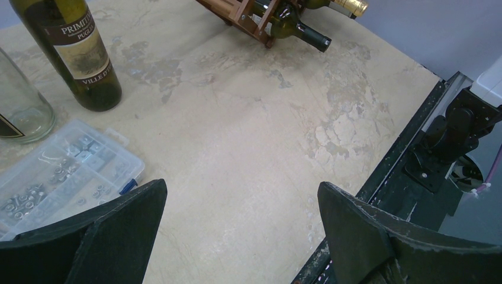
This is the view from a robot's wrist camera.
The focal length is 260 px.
(1) Quick check: is the label less than 0.12 m wide?
Solution: yes
(2) Does the label have to shift right or left so it's in the horizontal middle of the photo?
Solution: right
(3) Would a person carrying the label over to the wine bottle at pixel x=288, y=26 have to move it toward the right or the left side of the photo?
Solution: right
(4) Consider the rack at pixel x=234, y=12. Is the label to its right or its left in the image?
Solution: left
(5) With respect to the camera, is the label moved farther or closer when it's brought to the wine bottle?
Solution: farther
